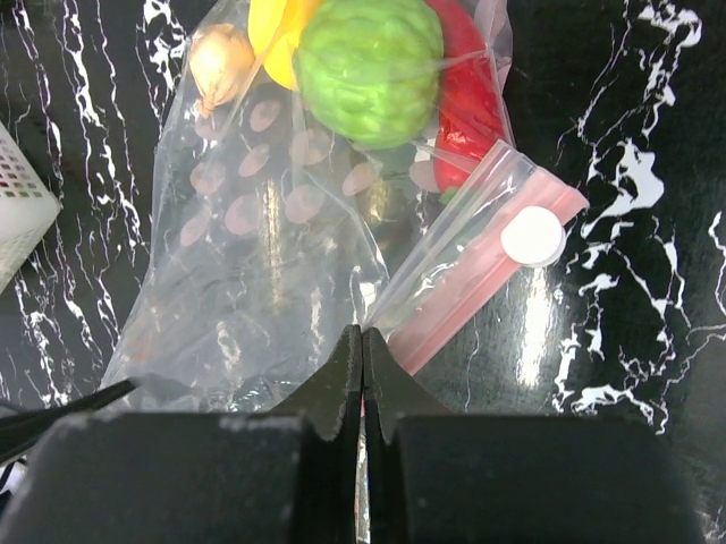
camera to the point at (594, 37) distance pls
I'd say 0.238 metres.

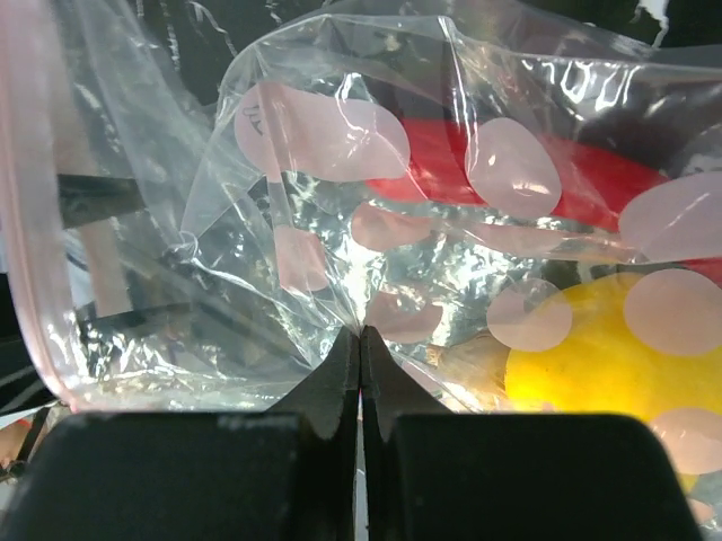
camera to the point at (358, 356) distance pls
I'd say 0.114 metres.

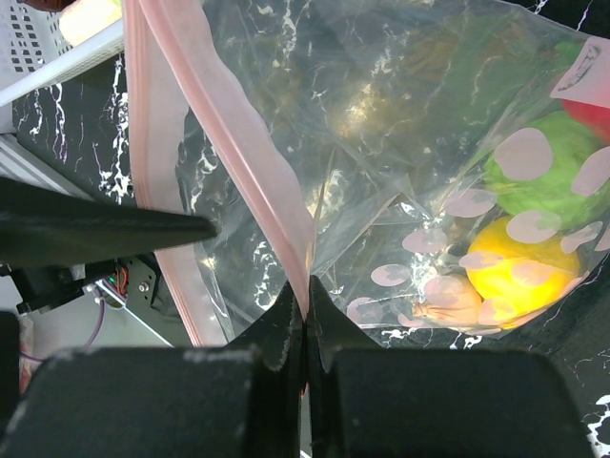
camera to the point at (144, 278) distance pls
I'd say 0.545 metres.

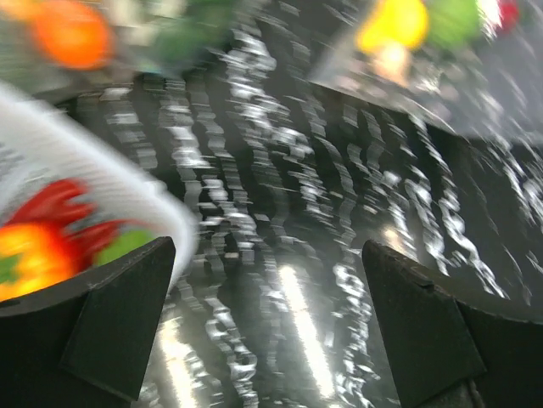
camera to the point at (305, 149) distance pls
I'd say 0.440 metres.

